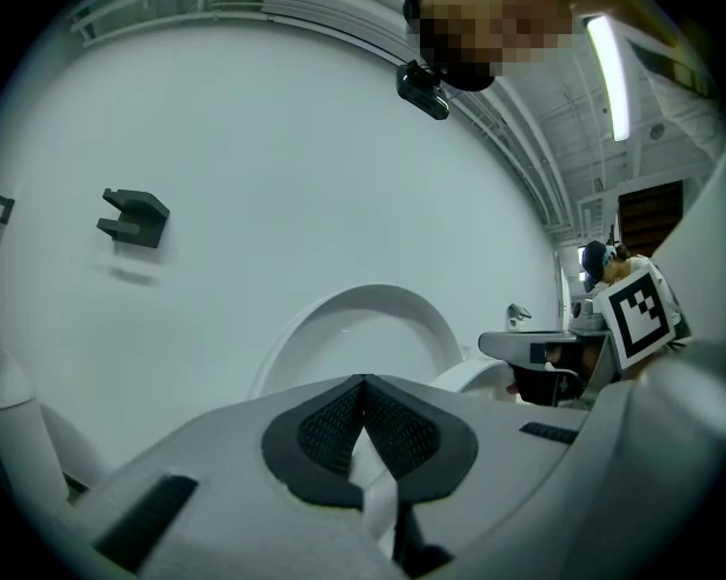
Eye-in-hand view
Measured point to point, the lid at pixel (361, 325) and point (481, 230) are 95.8 centimetres apart.
The range from the camera to the lid at pixel (361, 325) is 23.7 centimetres.
Depth comparison of point (333, 213) and point (481, 230): the farther is point (481, 230).
